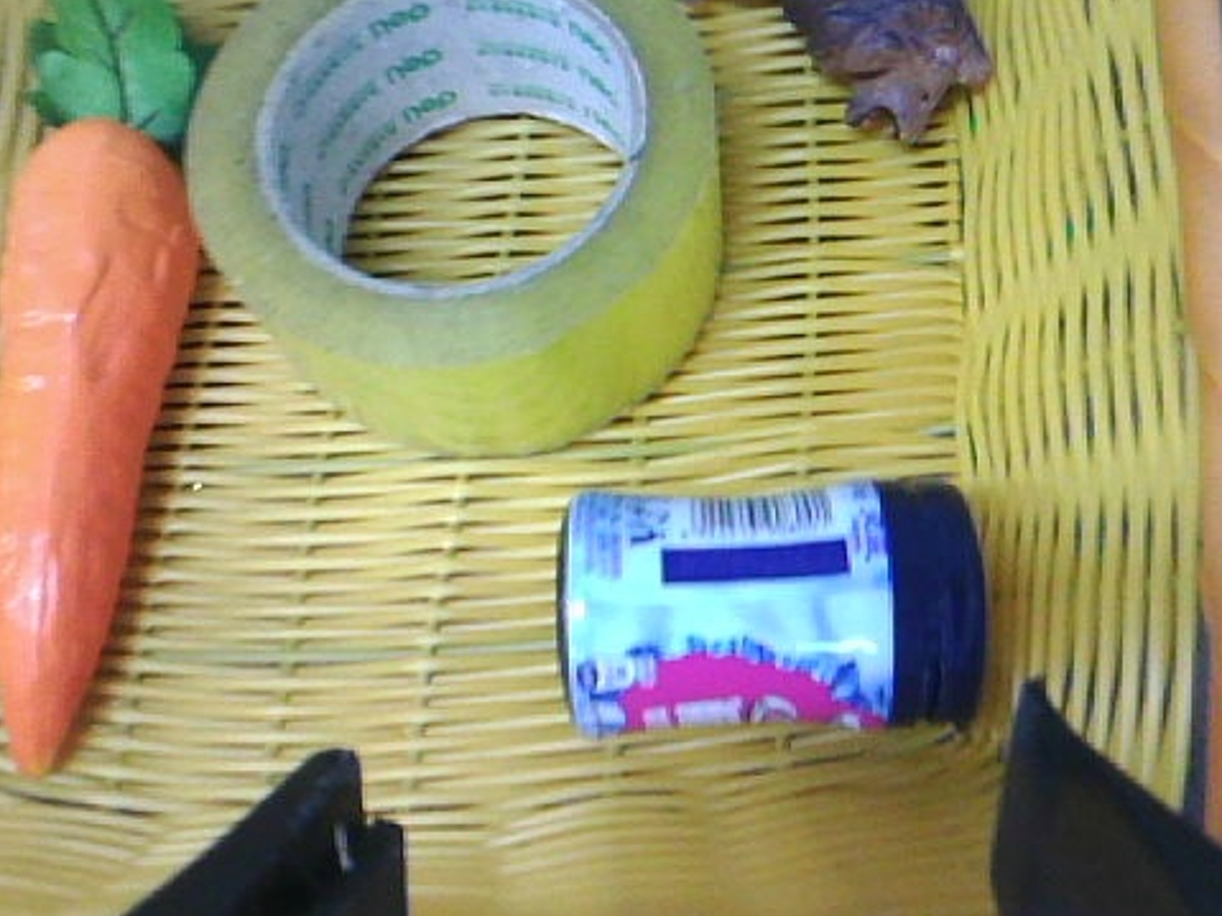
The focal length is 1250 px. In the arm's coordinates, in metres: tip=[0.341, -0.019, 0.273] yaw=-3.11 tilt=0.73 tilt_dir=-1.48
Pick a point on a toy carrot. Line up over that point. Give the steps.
Toy carrot: pixel (98, 269)
Where the gripper would land: (731, 900)
Offset right in the picture ≈ -0.133 m
Offset up in the picture ≈ 0.133 m
Picture right, in the arm's axes = (cos(yaw), sin(yaw)) = (cos(-3.11), sin(-3.11)) = (-1.000, -0.032)
Picture up, in the arm's axes = (-sin(yaw), cos(yaw)) = (0.032, -1.000)
Move = offset right × picture right + offset up × picture up = -0.133 × (-1.000, -0.032) + 0.133 × (0.032, -1.000) = (0.137, -0.129) m
Goal = tip + move = (0.341, -0.019) + (0.137, -0.129) = (0.478, -0.148) m
Distance to move = √(0.137² + (-0.129)²) = 0.188 m
Already lined up (within 0.02 m)? 0.188 ≥ 0.02, so no
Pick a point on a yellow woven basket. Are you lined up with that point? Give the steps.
Yellow woven basket: pixel (1006, 307)
Where the gripper would land: (731, 900)
Offset right in the picture ≈ 0.066 m
Offset up in the picture ≈ 0.127 m
Picture right, in the arm's axes = (cos(yaw), sin(yaw)) = (cos(-3.11), sin(-3.11)) = (-1.000, -0.032)
Picture up, in the arm's axes = (-sin(yaw), cos(yaw)) = (0.032, -1.000)
Move = offset right × picture right + offset up × picture up = 0.066 × (-1.000, -0.032) + 0.127 × (0.032, -1.000) = (-0.062, -0.129) m
Goal = tip + move = (0.341, -0.019) + (-0.062, -0.129) = (0.279, -0.148) m
Distance to move = √((-0.062)² + (-0.129)²) = 0.143 m
Lined up (within 0.02 m)? 0.143 ≥ 0.02, so no
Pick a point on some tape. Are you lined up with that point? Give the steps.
Tape: pixel (445, 21)
Where the gripper would land: (731, 900)
Offset right in the picture ≈ -0.058 m
Offset up in the picture ≈ 0.192 m
Picture right, in the arm's axes = (cos(yaw), sin(yaw)) = (cos(-3.11), sin(-3.11)) = (-1.000, -0.032)
Picture up, in the arm's axes = (-sin(yaw), cos(yaw)) = (0.032, -1.000)
Move = offset right × picture right + offset up × picture up = -0.058 × (-1.000, -0.032) + 0.192 × (0.032, -1.000) = (0.064, -0.190) m
Goal = tip + move = (0.341, -0.019) + (0.064, -0.190) = (0.405, -0.209) m
Distance to move = √(0.064² + (-0.190)²) = 0.200 m
Lined up (within 0.02 m)? 0.200 ≥ 0.02, so no
